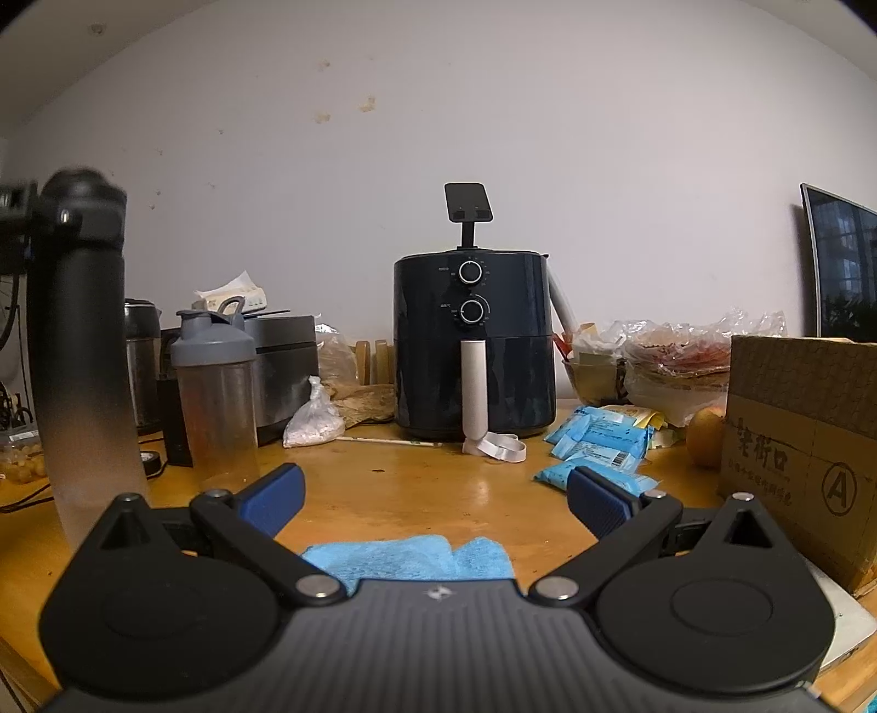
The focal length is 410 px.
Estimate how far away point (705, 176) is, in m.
0.913
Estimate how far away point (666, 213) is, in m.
0.944
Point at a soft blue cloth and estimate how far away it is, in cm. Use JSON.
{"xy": [427, 558], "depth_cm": 22.7}
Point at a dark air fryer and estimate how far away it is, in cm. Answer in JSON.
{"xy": [464, 293], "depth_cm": 57.8}
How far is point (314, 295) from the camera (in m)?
1.059
